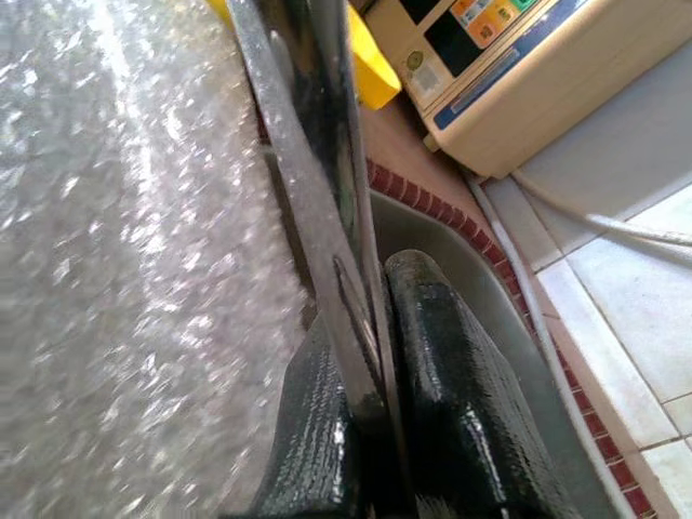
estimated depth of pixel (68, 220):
9.5 cm
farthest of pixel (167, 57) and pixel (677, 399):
Pixel (677, 399)
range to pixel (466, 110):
39.3 cm
